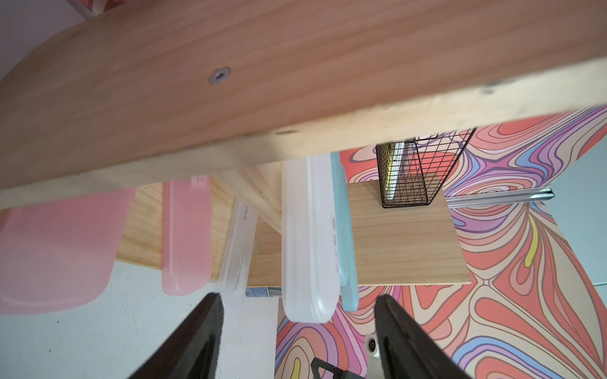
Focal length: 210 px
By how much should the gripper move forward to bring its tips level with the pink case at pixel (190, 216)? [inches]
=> 7.6 in
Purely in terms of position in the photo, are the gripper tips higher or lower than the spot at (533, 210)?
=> lower
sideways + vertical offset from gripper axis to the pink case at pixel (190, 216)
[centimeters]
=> left 16.4 cm; down 8.6 cm
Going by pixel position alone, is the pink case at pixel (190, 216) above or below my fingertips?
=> above
